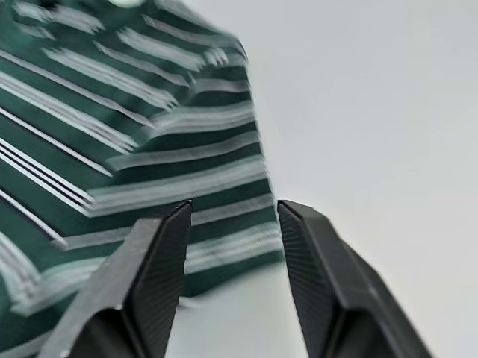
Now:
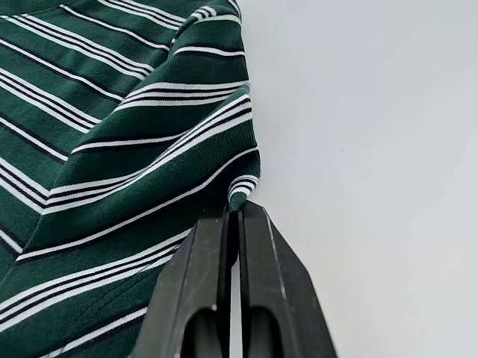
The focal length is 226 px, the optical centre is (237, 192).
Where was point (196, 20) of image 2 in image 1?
[213, 67]
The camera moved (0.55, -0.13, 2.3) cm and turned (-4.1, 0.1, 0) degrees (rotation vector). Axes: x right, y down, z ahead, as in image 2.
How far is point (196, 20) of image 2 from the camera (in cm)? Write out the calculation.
Match in image 1: (213, 67)
Lens distortion: small
With the camera's turn undone = (213, 67) rotated by (4.1, -0.1, 0) degrees = (212, 45)
Disparity in y = 45 − 20 = 25 px
Pixels from centre = 45 − 192 = -147 px
Depth = (focal length × move down − pixels from centre × move ahead) / disparity = (226 × (-0.13) − (-147) × 2.3) / 25 = (-29.38 − (-338.1)) / 25 = 308.72 / 25 = 12.3 cm
